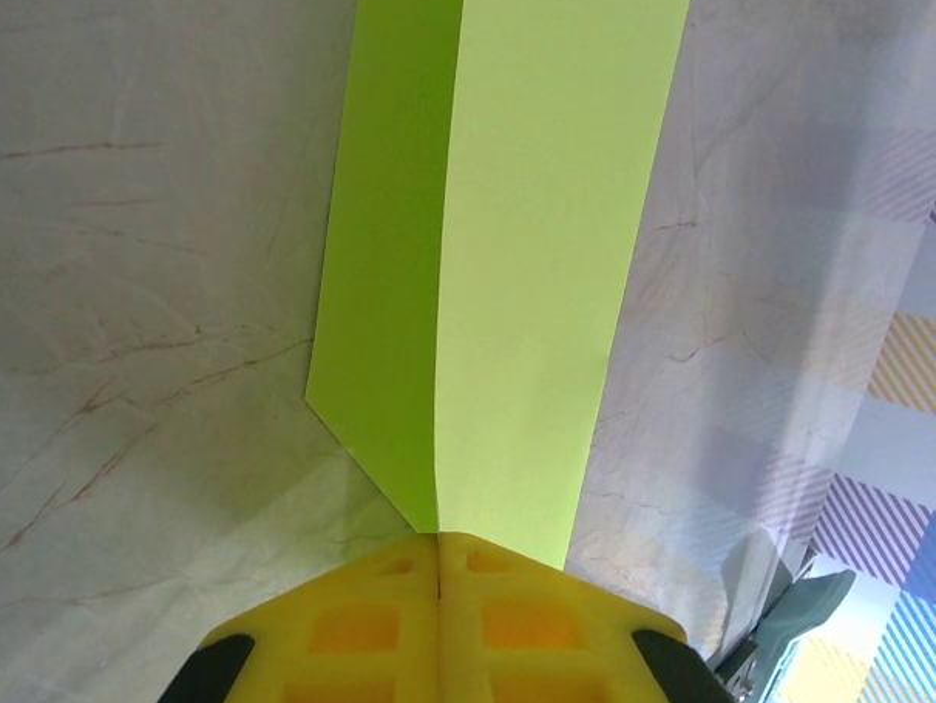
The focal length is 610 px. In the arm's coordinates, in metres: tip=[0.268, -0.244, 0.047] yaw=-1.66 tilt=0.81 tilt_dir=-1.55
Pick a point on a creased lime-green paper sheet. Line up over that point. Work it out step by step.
Creased lime-green paper sheet: at (508, 87)
Spot straight below the gripper: (325, 491)
Offset right in the image ≈ 0.035 m
Offset up in the image ≈ 0.068 m
Image right, in the arm's axes = (cos(yaw), sin(yaw)) = (cos(-1.66), sin(-1.66)) = (-0.089, -0.996)
Image up, in the arm's axes = (-sin(yaw), cos(yaw)) = (0.996, -0.089)
Move = offset right × image right + offset up × image up = 0.035 × (-0.089, -0.996) + 0.068 × (0.996, -0.089) = (0.065, -0.041) m
New position = tip + move = (0.268, -0.244) + (0.065, -0.041) = (0.333, -0.285) m
Length of the move = √(0.065² + (-0.041)²) = 0.077 m
Lined up before moving (within 0.02 m)? 0.077 ≥ 0.02, so no
